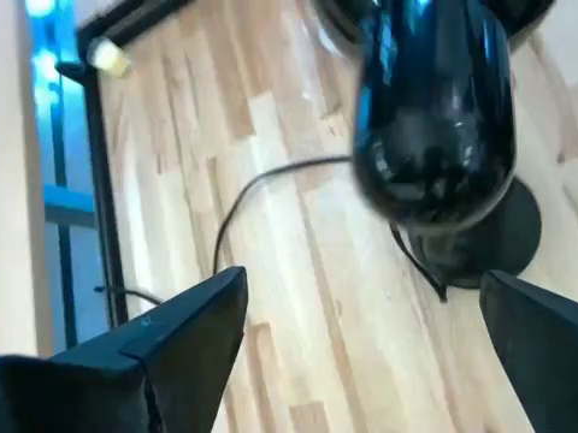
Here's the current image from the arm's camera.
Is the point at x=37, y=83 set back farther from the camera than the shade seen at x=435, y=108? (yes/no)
Yes.
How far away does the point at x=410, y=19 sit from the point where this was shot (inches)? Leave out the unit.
5.4
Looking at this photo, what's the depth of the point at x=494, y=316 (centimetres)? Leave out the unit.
9.6
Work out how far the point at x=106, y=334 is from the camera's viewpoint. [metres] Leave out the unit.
0.070
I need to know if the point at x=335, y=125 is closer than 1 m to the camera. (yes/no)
Yes.
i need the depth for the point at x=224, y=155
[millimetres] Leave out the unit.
562
